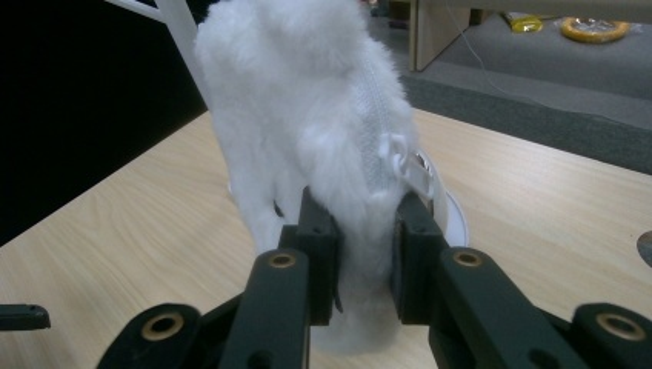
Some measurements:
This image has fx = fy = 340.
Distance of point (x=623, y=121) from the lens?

1.26 m.

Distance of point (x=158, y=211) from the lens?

0.38 m.

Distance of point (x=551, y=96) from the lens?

1.43 m.

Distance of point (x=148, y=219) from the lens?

0.38 m.

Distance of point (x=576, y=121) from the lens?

1.30 m.

